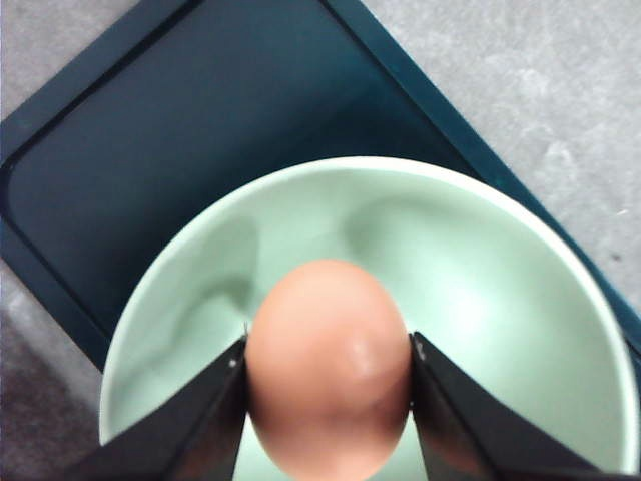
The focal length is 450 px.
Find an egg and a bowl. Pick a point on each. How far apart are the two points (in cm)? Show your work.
Egg: at (328, 351), depth ≈ 9.5 cm
Bowl: at (477, 275), depth ≈ 14.6 cm
Gap across the image ≈ 4.9 cm
Depth gap = 14.6 - 9.5 = 5.1 cm
Distance = sqrt(gap across the image^2 + depth gap^2) = sqrt(4.9^2 + 5.1^2) = 7.1 cm
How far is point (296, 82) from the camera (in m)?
0.175
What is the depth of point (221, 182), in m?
0.174
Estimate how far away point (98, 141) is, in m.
0.174
